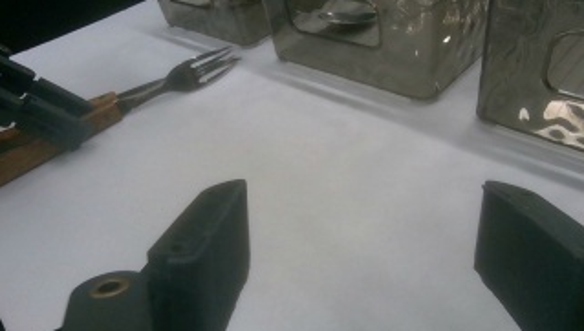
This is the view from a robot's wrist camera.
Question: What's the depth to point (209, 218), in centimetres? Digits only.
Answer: 8.1

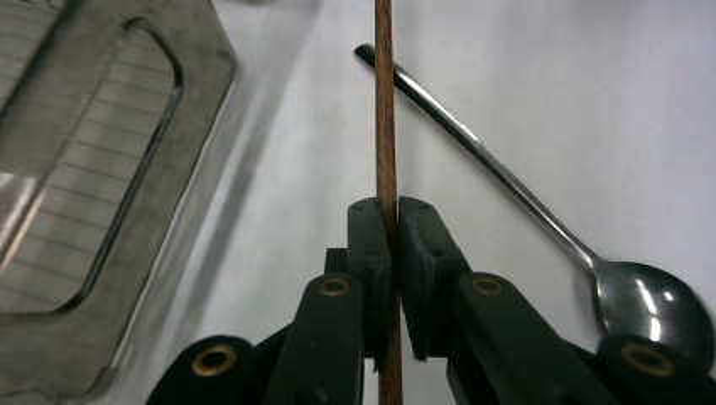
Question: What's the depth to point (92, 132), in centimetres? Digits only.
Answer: 9.5

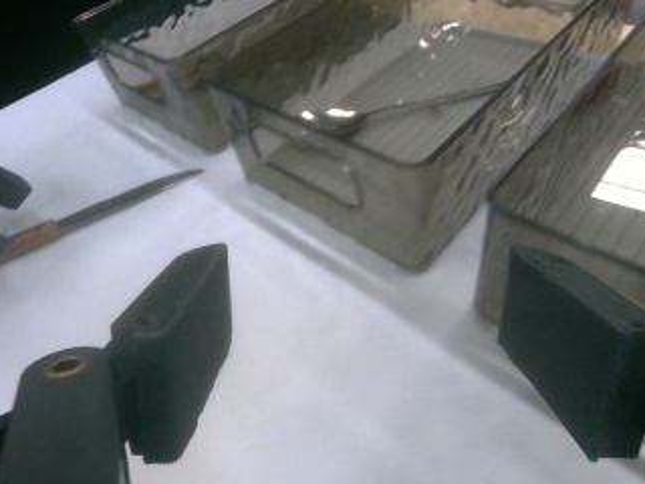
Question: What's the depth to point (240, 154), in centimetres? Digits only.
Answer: 28.6

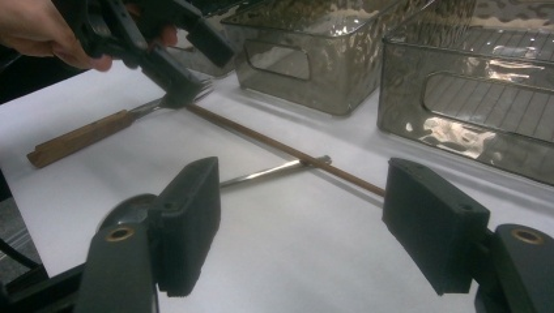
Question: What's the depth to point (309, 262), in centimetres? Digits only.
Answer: 16.6

